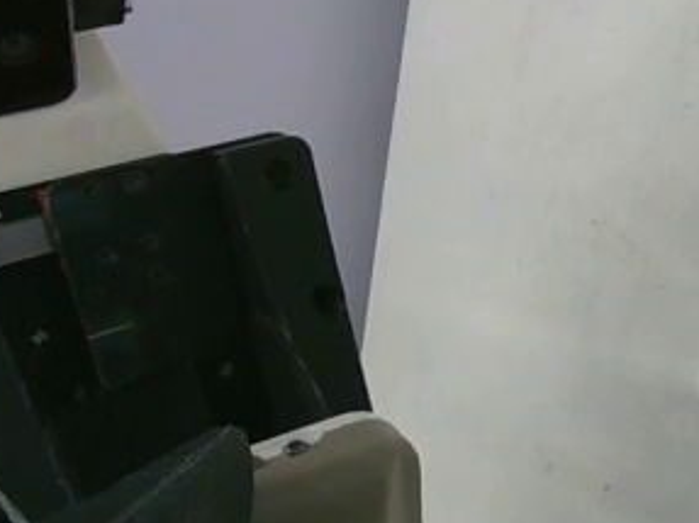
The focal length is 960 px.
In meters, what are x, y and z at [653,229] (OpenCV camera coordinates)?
(0.142, -0.015, 0.435)

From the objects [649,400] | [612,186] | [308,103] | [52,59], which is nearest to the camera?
[52,59]

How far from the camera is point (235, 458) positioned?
0.140 meters

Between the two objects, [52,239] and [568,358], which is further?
[568,358]

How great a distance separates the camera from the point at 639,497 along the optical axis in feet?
1.371

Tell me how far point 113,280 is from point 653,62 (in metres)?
0.311

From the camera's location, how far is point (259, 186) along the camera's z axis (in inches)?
9.14

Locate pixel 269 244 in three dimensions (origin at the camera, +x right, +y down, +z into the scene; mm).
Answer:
(-18, -4, 229)

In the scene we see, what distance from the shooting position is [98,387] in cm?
23.8

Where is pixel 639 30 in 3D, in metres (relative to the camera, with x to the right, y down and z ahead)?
(0.143, -0.115, 0.467)

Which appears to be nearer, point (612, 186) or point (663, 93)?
point (663, 93)

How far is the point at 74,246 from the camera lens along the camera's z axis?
0.755 feet

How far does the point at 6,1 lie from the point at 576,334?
0.341 meters

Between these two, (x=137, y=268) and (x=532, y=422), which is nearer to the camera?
(x=137, y=268)

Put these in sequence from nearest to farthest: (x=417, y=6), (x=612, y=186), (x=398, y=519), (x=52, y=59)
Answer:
(x=398, y=519) → (x=52, y=59) → (x=612, y=186) → (x=417, y=6)

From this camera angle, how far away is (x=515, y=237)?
55.7cm

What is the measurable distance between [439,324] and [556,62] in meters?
0.191

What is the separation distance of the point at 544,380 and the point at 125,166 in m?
0.324

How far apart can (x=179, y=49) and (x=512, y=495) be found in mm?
433

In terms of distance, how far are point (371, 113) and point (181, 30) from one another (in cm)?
16.1

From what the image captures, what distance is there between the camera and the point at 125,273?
235 mm

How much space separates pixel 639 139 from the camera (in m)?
0.455

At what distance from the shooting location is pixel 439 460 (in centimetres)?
61.1
